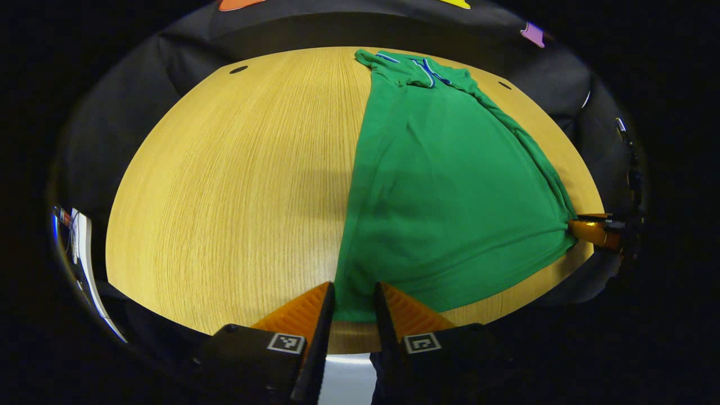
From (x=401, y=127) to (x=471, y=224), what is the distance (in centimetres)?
15.7

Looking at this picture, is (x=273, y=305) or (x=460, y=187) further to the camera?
(x=460, y=187)

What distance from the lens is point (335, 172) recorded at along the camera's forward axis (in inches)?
6.79

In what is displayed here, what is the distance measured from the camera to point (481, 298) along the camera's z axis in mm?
131

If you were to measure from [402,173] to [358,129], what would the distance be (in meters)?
0.084

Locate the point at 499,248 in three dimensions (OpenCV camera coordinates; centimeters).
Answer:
(16.2, 5.7, 15.4)

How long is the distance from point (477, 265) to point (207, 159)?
0.347 metres

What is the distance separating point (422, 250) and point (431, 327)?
0.086m

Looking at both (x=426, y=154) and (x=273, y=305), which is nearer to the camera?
(x=273, y=305)

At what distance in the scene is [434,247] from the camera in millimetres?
148

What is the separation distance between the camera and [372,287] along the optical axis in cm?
13.1

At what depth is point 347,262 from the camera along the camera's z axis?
14.0 centimetres

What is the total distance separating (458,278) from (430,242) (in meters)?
0.053

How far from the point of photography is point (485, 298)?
131 millimetres

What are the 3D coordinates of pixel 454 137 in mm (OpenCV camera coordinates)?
(138, -110, 215)

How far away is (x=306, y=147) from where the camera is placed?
0.182 meters

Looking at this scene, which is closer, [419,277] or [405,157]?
[419,277]

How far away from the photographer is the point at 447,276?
0.141m

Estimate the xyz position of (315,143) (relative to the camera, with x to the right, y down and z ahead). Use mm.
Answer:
(-47, -77, 185)

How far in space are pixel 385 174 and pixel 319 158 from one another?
0.229ft

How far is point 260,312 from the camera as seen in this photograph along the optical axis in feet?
0.367
